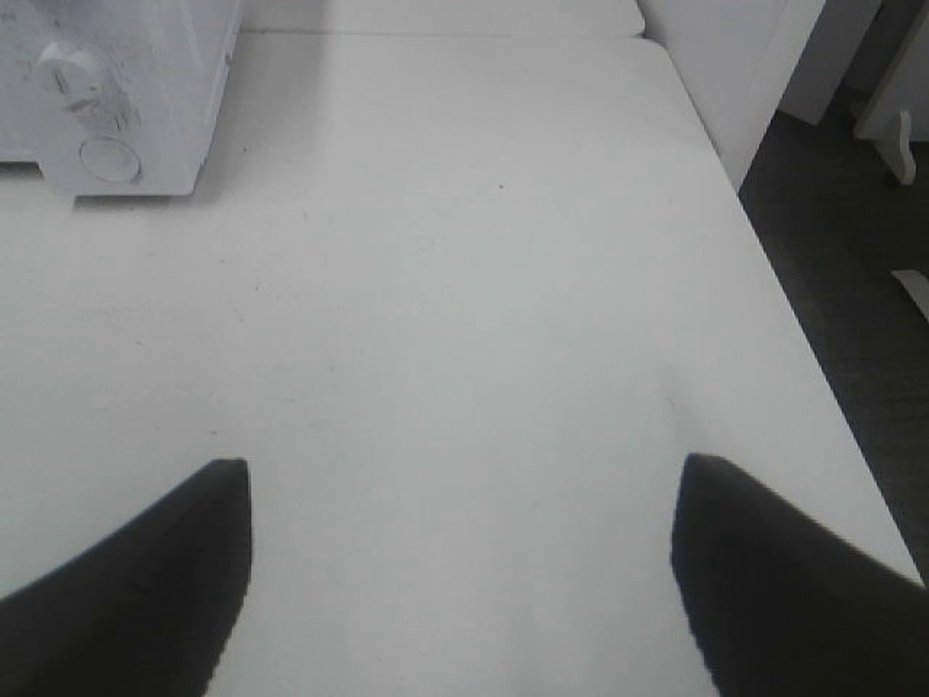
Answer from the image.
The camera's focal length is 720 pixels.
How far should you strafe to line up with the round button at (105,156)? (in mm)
Left 224 mm.

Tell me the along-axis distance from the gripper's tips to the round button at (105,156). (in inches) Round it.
About 15 in.

